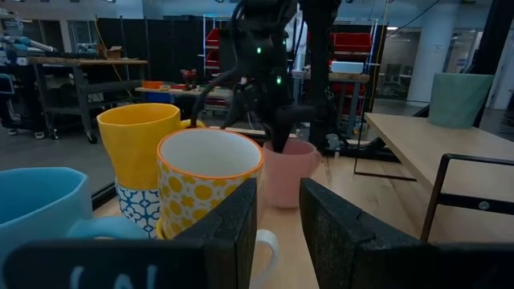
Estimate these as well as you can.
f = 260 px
If the robot visits the blue mug at (45, 193) first and then the handle at (267, 238), which way does it travel between them, left or right?
=> Right.
Scanning the photo from top to bottom, which of the blue mug at (45, 193) or the handle at (267, 238) would you reach last?
=> The handle.
If this photo were flipped left to right, would the blue mug at (45, 193) appear to the right or left of the handle at (267, 238)?
=> Right.
